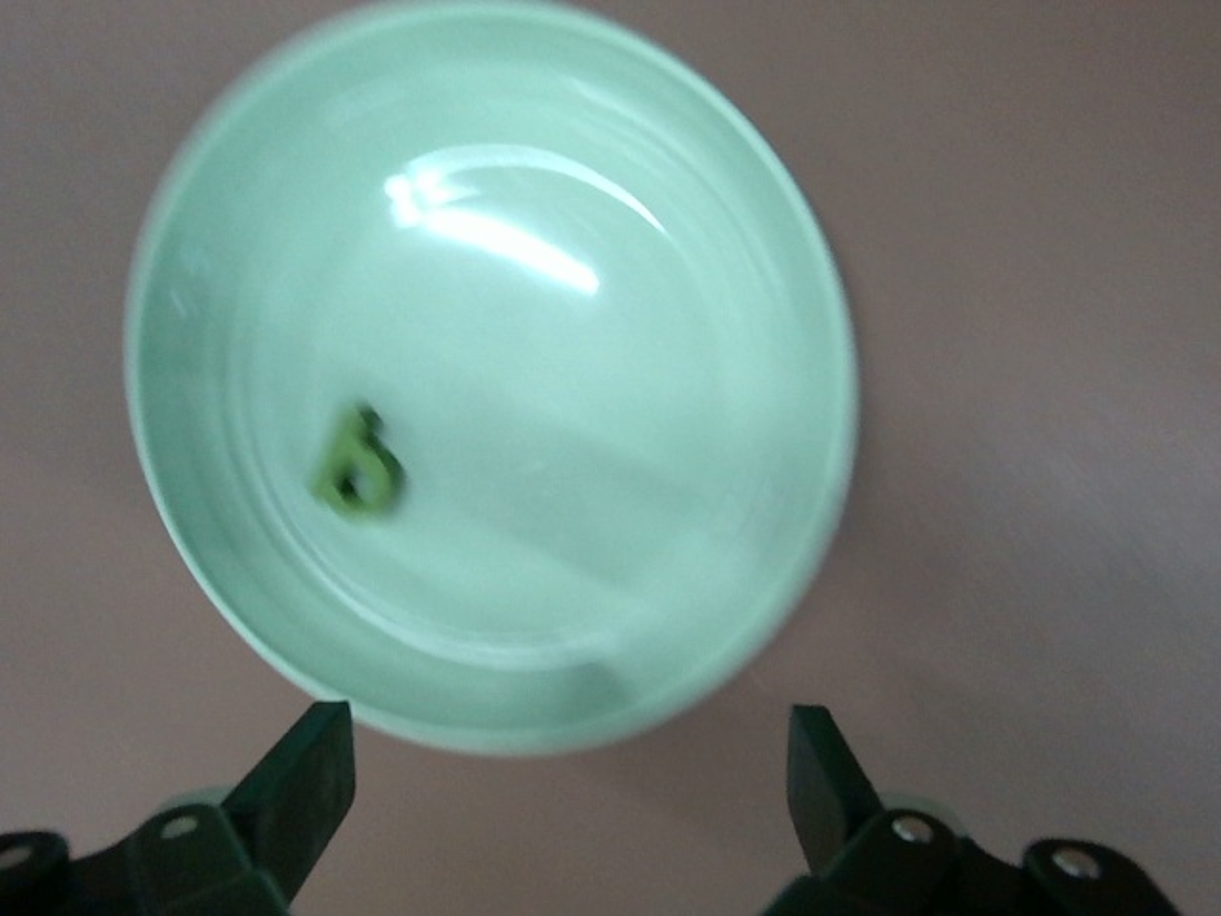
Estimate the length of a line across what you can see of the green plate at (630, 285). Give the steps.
True size ≈ 19.9 cm
Edge pixels: (126, 377), (855, 377)
Size in pixels = 855 − 126 = 729 px
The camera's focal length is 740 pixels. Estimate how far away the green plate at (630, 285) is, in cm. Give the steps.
Depth = focal length × true size / size in pixels = 740 × 19.9 / 729 = 20.2 cm
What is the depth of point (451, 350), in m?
0.22
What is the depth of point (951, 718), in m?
0.22
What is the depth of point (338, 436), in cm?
22.2
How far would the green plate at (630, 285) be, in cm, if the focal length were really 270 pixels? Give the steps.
Depth = focal length × true size / size in pixels = 270 × 19.9 / 729 = 7.4 cm
